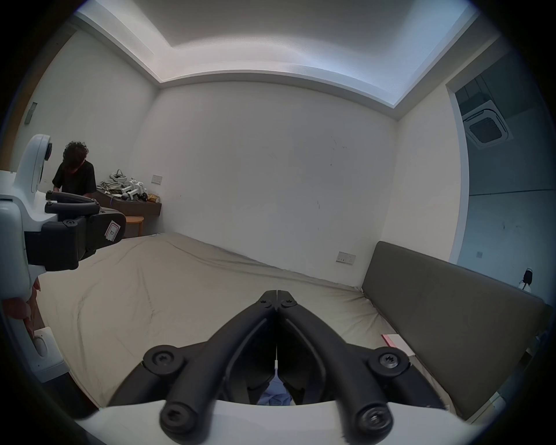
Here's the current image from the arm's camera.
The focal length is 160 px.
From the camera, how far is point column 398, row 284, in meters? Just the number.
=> 0.863
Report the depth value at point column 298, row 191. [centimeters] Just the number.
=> 142.1
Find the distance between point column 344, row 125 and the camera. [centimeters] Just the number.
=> 135.0
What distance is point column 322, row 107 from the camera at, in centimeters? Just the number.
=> 135.7
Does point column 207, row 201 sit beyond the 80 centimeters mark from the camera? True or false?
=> True.
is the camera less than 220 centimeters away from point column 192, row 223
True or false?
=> True.
